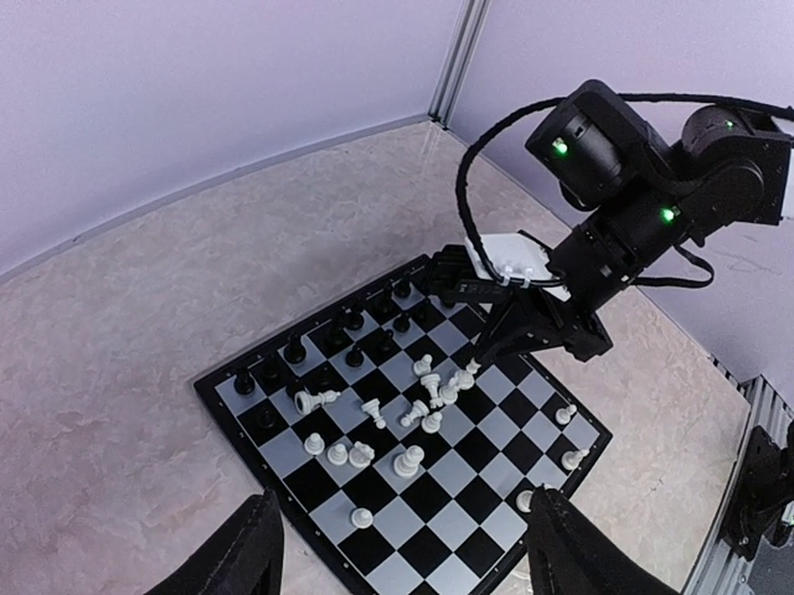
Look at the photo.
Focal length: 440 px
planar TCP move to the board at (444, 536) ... Right by 3.5 cm and down by 21.2 cm.
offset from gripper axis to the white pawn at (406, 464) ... Right by 0.6 cm and down by 16.6 cm.
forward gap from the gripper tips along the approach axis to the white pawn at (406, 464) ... 16.8 cm.
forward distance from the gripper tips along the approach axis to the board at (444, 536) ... 13.0 cm.
